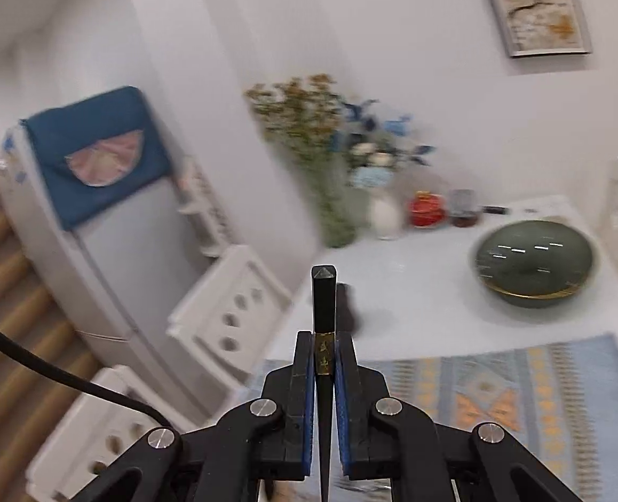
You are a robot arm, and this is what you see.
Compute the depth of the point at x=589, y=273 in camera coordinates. About 0.429 meters.
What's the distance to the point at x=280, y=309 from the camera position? About 0.928 meters.
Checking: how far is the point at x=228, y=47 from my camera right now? About 0.758 meters.
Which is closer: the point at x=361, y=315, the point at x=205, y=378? The point at x=361, y=315.
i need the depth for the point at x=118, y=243 About 0.986 meters.
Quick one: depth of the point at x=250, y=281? About 0.888 meters.
